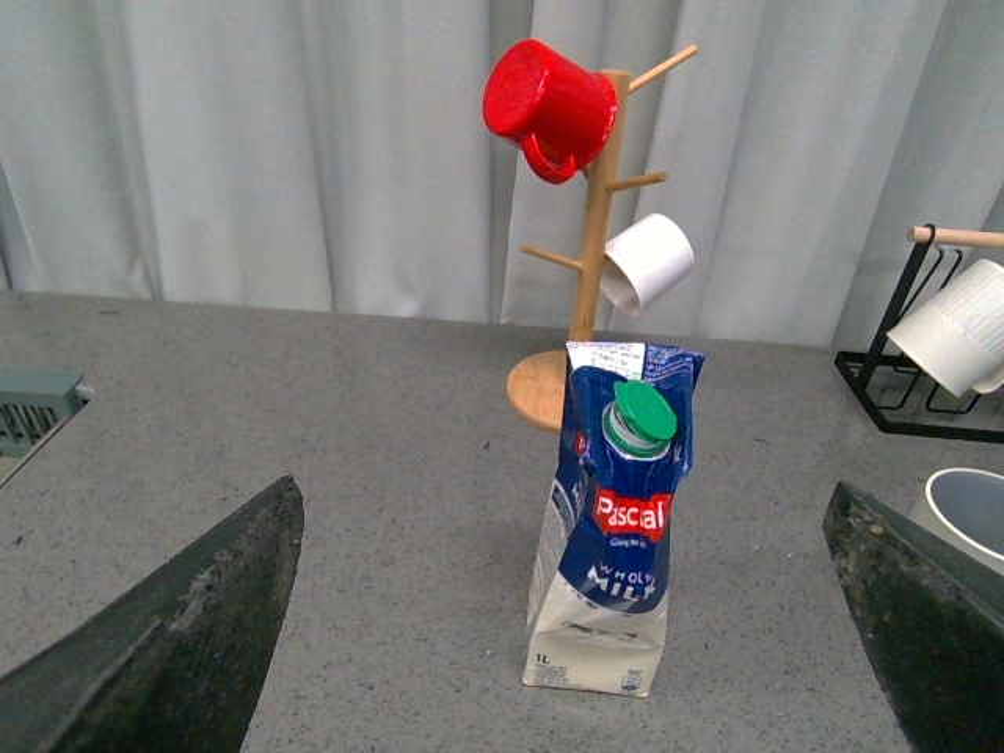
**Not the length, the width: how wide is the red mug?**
9.3 centimetres.

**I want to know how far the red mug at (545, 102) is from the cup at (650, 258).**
17.2 centimetres.

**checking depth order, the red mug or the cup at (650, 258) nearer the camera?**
The red mug.

